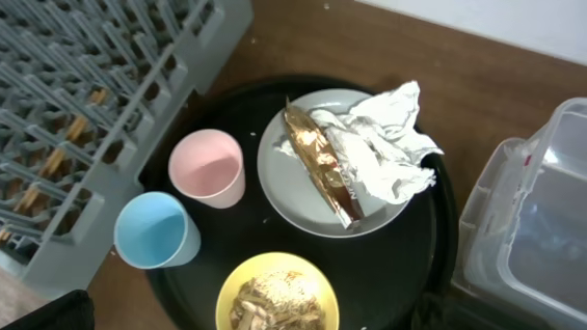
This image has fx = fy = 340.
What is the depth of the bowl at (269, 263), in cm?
33.4
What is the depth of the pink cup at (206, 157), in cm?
37.3
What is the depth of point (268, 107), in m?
0.456
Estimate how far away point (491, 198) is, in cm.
35.7
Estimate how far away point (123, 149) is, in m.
0.396
